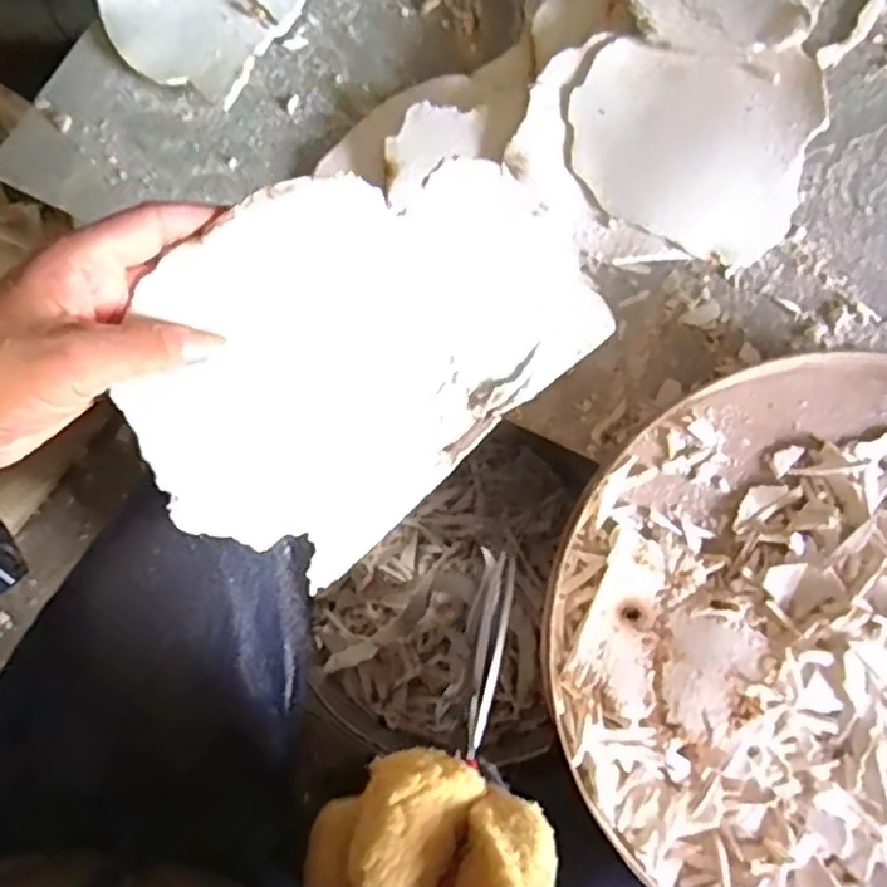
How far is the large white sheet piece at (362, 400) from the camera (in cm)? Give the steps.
Edge pixels: (169, 519), (530, 196)
Real size: about 20.3 cm
Size in pixels = sqrt((530 - 169)^2 + (519 - 196)^2) = 484 px
Focal length: about 790 px
Depth = focal length * real size / size in pixels = 790 * 20.3 / 484 = 33.1 cm
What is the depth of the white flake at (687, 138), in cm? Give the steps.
Edge pixels: (505, 151), (805, 151)
Real size: about 16.8 cm
Size in pixels = 805 - 505 = 300 px
Depth = focal length * real size / size in pixels = 790 * 16.8 / 300 = 44.2 cm
